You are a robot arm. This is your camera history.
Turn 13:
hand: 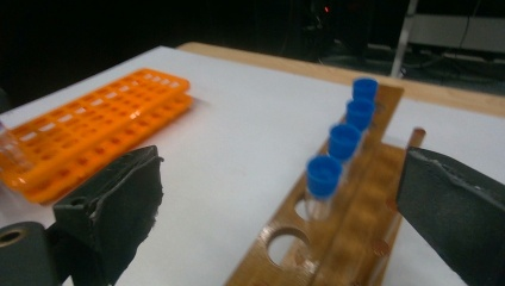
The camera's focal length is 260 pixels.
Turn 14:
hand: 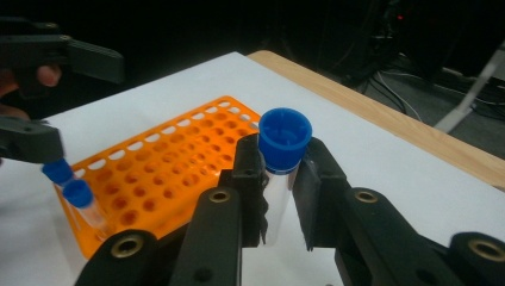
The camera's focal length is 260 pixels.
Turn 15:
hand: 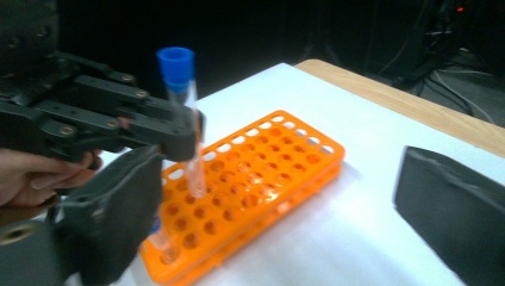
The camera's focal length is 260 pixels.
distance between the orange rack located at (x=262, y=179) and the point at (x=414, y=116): 1.0 feet
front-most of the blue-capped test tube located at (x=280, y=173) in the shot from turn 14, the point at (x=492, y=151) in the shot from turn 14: The blue-capped test tube located at (x=280, y=173) in the shot from turn 14
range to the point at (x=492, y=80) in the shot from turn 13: 5.0 feet
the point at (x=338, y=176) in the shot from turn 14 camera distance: 0.2 feet
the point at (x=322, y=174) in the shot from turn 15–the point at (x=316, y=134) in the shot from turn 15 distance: 0.2 feet
